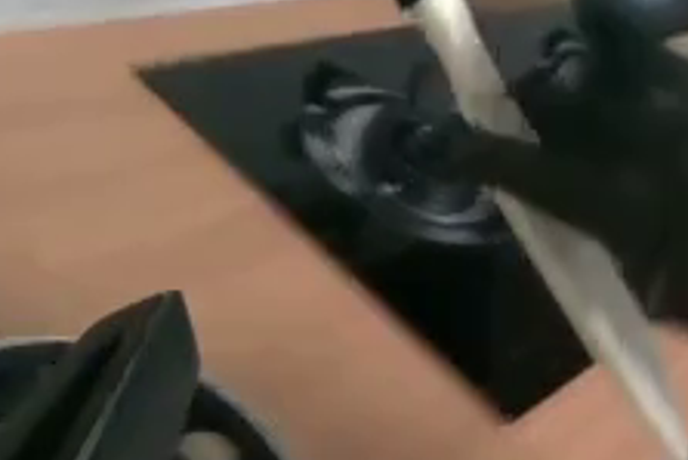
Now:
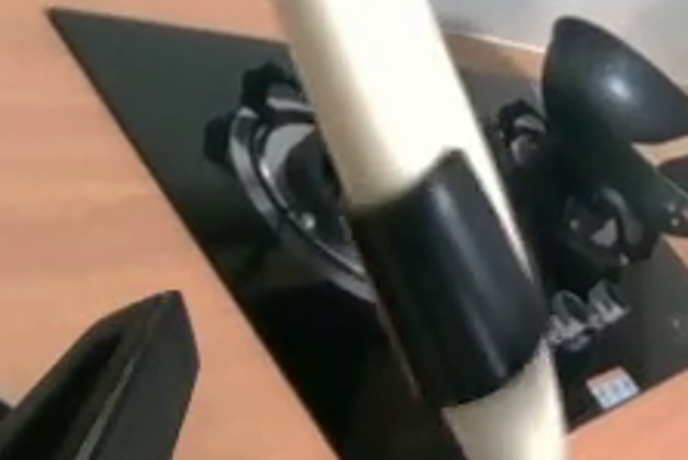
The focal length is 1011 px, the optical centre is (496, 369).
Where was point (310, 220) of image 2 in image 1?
[389, 187]
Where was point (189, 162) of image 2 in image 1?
[273, 162]
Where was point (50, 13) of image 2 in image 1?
[137, 72]
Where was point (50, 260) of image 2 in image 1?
[191, 275]
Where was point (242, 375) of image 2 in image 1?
[362, 330]
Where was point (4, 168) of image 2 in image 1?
[137, 211]
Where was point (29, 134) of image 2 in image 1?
[149, 178]
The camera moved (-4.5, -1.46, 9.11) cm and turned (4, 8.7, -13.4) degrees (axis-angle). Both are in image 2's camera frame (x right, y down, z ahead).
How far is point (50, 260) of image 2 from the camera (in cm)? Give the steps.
Match in image 1: (191, 275)
Lens distortion: small
With the camera's turn undone = (191, 275) rotated by (-4, -8.7, 13.4) degrees = (42, 252)
Disparity in x = 42 − 50 = -8 px, too small to triangulate
Estimated depth ≈ 52.3 cm
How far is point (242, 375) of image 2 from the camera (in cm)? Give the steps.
Match in image 1: (362, 330)
Lens distortion: small
With the camera's turn undone = (362, 330) rotated by (-4, -8.7, 13.4) degrees = (208, 351)
Disparity in x = 208 − 242 = -34 px
Pixels from centre = 208 − 496 = -288 px
Depth = (focal length × move right − pixels from centre × move ahead) / disparity = (1011 × (-4.5) − (-288) × 9.11) / (-34) = (-4549.5 − (-2623.68)) / (-34) = -1925.82 / (-34) = 56.6 cm
